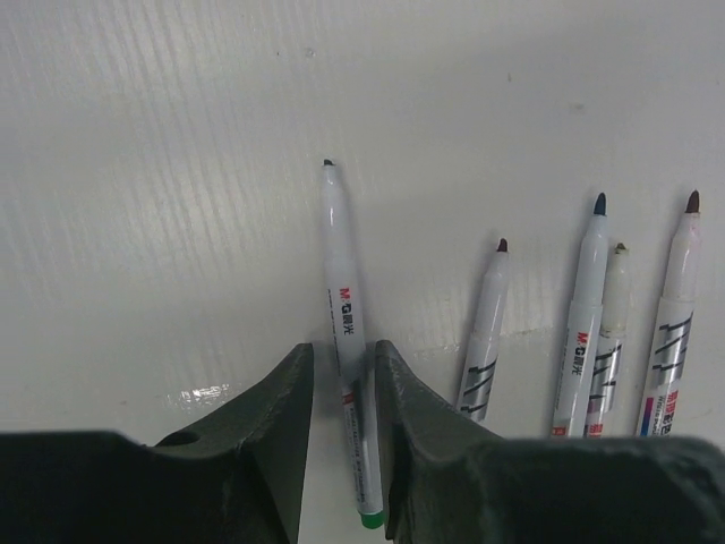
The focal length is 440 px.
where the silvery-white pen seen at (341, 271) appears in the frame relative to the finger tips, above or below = above
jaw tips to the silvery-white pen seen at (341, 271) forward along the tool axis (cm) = 1.6
